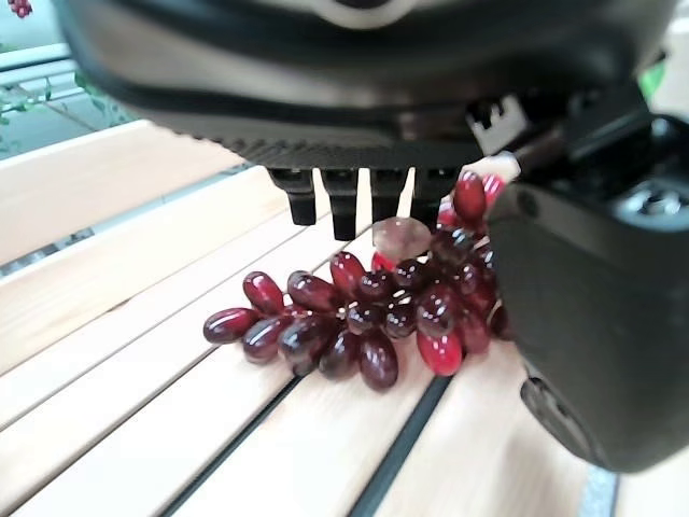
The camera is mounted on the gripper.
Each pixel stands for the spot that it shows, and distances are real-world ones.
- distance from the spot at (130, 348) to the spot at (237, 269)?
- roughly 9.5 centimetres
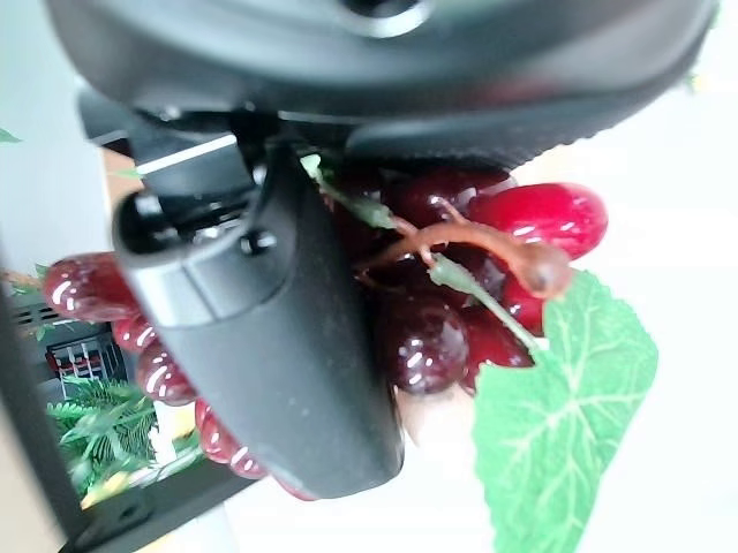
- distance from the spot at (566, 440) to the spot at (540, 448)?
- roughly 0.6 centimetres
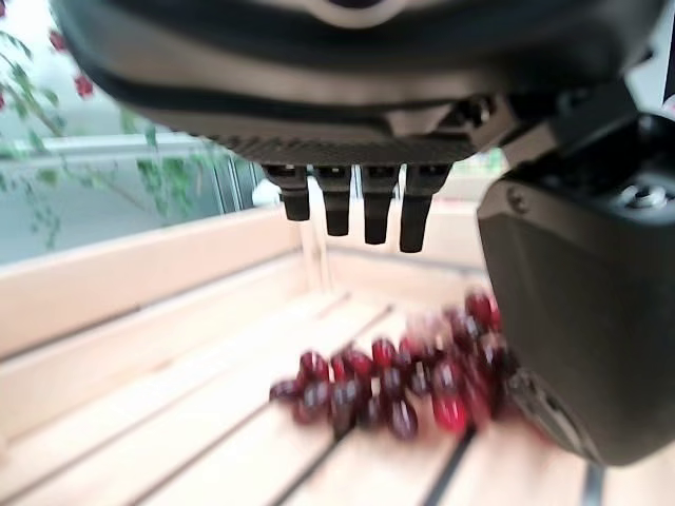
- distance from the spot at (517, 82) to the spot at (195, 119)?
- roughly 5.0 centimetres
